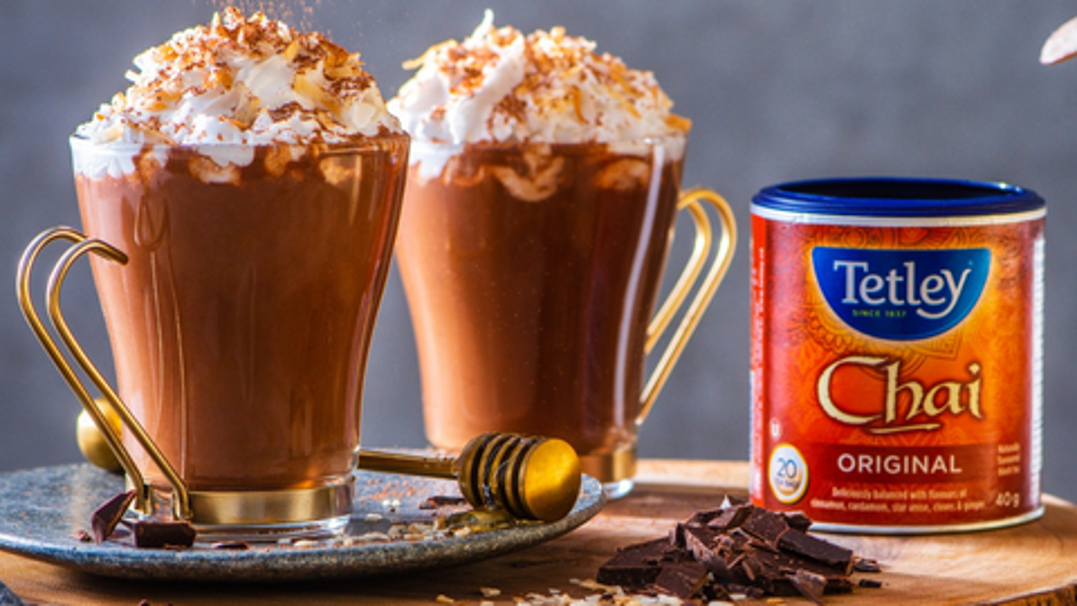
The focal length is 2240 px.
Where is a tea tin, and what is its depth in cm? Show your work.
Pixel: (898, 353)
Endpoints: (889, 178), (907, 533)
Apparent size = √((907 − 889)² + (533 − 178)²) = 355 px
True size ≈ 10.1 cm
Depth = focal length × true size / apparent size = 2240 × 10.1 / 355 = 63.7 cm
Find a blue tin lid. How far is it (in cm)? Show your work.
Pixel: (898, 198)
Endpoints: (752, 198), (1042, 198)
Apparent size = 1042 − 752 = 290 px
True size ≈ 8.4 cm
Depth = focal length × true size / apparent size = 2240 × 8.4 / 290 = 64.9 cm
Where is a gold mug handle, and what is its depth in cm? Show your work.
Pixel: (88, 364)
Endpoints: (37, 239), (180, 519)
Apparent size = √((180 − 37)² + (519 − 239)²) = 314 px
True size ≈ 8.2 cm
Depth = focal length × true size / apparent size = 2240 × 8.2 / 314 = 58.5 cm
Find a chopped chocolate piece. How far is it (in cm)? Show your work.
Pixel: (817, 551)
Endpoints: (781, 535), (851, 562)
Apparent size = √((851 − 781)² + (562 − 535)²) = 75 px
True size ≈ 2.0 cm
Depth = focal length × true size / apparent size = 2240 × 2.0 / 75 = 59.7 cm
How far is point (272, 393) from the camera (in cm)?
60.7
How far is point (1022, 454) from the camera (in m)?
0.65
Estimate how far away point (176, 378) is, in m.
0.61
